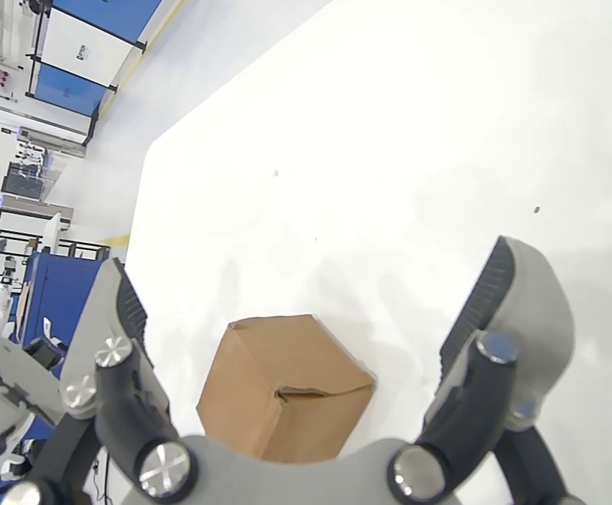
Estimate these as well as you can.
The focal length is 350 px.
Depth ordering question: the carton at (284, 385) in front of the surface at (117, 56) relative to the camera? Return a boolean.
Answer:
true
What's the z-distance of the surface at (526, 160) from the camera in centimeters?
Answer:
The depth is 20.3 cm.
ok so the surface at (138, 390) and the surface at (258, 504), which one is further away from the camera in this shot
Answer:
The more distant is the surface at (138, 390).
